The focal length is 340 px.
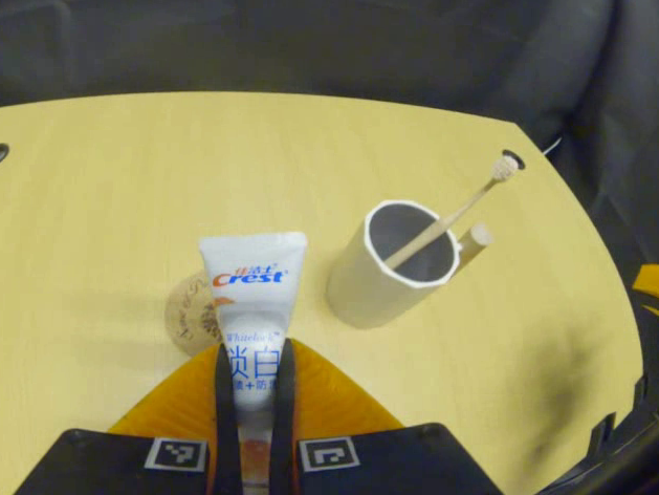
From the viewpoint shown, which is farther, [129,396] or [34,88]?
[34,88]

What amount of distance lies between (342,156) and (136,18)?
47.1 cm

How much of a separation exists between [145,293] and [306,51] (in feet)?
1.77

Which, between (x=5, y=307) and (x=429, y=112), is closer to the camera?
(x=5, y=307)

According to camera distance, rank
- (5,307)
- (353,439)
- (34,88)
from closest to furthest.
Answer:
(353,439)
(5,307)
(34,88)

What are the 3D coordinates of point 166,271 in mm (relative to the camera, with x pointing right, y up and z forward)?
(-156, -30, 292)

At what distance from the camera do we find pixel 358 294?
0.27 metres

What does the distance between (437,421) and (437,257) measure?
0.19 metres

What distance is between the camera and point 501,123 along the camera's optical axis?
27.98 inches

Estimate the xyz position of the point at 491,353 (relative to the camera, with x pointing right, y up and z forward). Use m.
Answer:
(0.194, -0.143, 0.337)

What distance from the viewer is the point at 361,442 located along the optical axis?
78 mm

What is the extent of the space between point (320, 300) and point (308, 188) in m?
0.17

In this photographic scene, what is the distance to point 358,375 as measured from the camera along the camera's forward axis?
11.42 inches

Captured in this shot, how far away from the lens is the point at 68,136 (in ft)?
1.12

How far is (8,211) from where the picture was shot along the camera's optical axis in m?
0.25

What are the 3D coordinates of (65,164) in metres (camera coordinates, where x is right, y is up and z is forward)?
(-0.338, 0.115, 0.317)

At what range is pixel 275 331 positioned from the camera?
14.0 centimetres

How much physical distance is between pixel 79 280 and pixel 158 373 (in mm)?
131

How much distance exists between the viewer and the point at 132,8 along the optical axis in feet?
1.17

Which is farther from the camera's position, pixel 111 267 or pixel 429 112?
pixel 429 112

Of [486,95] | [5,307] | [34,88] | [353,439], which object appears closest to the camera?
[353,439]

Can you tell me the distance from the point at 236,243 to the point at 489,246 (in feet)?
1.28

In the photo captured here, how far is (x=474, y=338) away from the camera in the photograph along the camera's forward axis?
13.52 inches
